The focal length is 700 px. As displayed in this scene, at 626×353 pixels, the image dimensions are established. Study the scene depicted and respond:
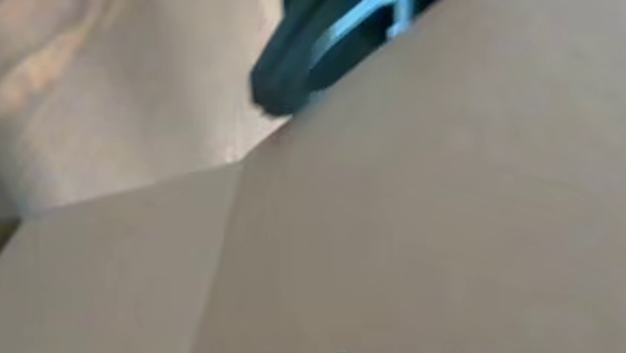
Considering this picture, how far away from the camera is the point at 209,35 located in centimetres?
64.3

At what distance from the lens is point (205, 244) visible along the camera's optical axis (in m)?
0.206

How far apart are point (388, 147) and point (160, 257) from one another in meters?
0.077

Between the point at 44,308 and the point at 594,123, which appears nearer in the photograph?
the point at 594,123

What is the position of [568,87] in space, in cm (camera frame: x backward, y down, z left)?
(-15.9, -2.0, -5.8)

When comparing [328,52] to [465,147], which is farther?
[328,52]

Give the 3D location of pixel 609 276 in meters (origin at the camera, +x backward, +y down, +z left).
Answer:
(-0.116, 0.016, -0.048)

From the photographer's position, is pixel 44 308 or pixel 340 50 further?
pixel 340 50

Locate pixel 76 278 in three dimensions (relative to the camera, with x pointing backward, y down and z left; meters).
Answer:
(-0.223, 0.033, 0.076)

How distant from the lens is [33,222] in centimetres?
28.3

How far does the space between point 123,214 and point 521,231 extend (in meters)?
0.158

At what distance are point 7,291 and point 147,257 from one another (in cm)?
6.0

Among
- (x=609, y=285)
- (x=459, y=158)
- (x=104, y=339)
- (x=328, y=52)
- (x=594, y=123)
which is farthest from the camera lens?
(x=328, y=52)

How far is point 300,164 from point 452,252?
0.085 m

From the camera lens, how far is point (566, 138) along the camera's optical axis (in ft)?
0.481

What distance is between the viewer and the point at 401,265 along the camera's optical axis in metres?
0.148

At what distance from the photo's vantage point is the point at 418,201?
0.163m

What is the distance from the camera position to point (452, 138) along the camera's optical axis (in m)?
0.174

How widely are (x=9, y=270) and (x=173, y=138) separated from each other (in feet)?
0.809

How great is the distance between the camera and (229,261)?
0.627ft

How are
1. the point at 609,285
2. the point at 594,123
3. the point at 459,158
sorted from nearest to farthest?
1. the point at 609,285
2. the point at 594,123
3. the point at 459,158

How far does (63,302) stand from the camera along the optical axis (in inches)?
8.37

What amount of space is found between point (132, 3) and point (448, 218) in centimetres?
37.6
